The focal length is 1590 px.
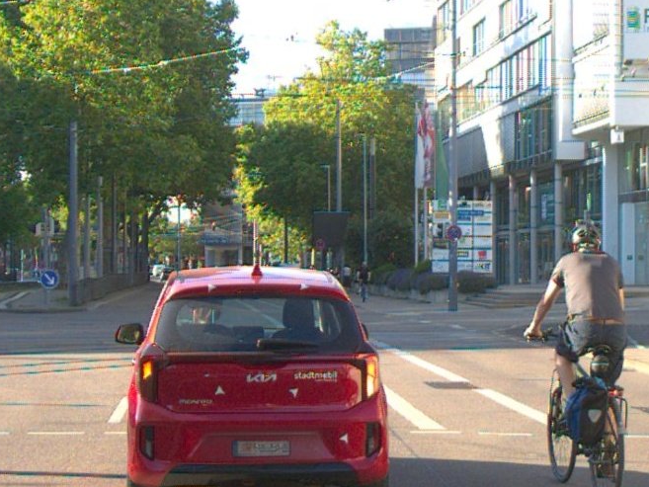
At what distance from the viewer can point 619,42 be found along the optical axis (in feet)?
215

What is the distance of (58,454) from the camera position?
12.9m

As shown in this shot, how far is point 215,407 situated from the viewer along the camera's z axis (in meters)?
9.18

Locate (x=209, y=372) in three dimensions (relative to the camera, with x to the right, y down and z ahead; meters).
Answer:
(-0.65, 0.70, 9.10)

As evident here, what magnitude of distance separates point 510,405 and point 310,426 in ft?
29.5

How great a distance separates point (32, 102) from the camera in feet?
205

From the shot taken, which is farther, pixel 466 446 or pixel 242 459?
pixel 466 446

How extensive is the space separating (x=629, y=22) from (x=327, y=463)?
192 feet

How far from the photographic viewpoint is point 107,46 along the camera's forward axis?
61727mm

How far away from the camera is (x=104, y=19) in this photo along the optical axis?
199 ft

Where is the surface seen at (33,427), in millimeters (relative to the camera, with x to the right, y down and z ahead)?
(-2716, 1631, 14906)

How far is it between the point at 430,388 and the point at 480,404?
83.9 inches

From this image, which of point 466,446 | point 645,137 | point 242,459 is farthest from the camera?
point 645,137

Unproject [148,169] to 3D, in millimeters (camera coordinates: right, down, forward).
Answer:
(-6965, -2810, 63222)

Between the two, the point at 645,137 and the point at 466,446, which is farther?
the point at 645,137

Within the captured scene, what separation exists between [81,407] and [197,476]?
8214 mm

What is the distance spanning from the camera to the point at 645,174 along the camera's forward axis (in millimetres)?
70116

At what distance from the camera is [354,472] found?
9222mm

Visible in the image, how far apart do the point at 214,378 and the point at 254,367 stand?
241mm

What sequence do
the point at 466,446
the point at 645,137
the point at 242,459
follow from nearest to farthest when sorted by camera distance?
1. the point at 242,459
2. the point at 466,446
3. the point at 645,137

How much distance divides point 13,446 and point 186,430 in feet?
15.8

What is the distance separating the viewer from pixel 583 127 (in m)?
72.0
